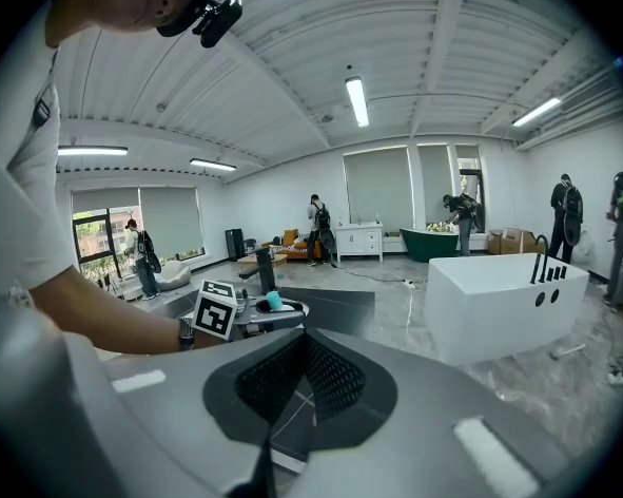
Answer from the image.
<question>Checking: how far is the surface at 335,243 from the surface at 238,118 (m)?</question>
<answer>~3.14 m.</answer>
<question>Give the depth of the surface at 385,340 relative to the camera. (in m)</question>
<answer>~1.20 m.</answer>
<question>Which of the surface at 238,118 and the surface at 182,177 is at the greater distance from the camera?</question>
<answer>The surface at 182,177.</answer>
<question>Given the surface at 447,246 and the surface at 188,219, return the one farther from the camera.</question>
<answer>The surface at 188,219.</answer>
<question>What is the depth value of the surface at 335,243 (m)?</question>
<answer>~3.65 m.</answer>
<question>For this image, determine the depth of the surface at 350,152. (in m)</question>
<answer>~3.57 m.</answer>
